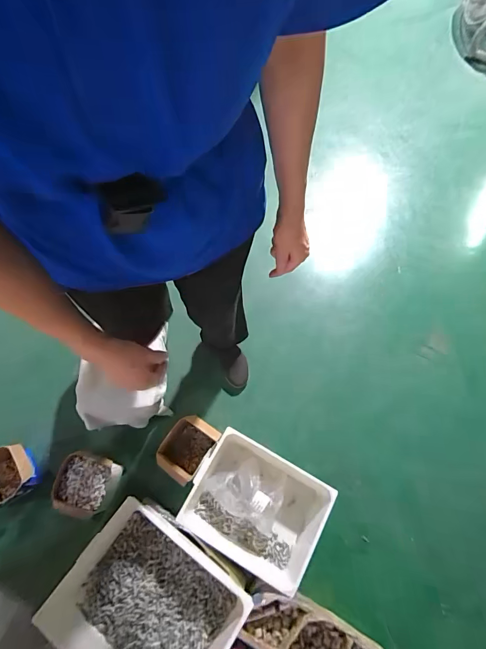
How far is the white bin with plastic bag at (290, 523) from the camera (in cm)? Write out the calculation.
Edge pixels: (196, 472), (316, 544)
True size ≈ 41.2 cm
Size in pixels = √((316 − 196)² + (544 − 472)²) = 140 px
Focal length ≈ 350 px
Distance from the camera = focal length × true size ÷ size in pixels = 350 × 41.2 ÷ 140 = 103.0 cm
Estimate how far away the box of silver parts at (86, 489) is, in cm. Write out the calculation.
Edge pixels: (96, 455), (74, 517)
True size ≈ 19.2 cm
Size in pixels = √((96 − 74)² + (517 − 455)²) = 66 px
Distance from the camera = focal length × true size ÷ size in pixels = 350 × 19.2 ÷ 66 = 101.8 cm
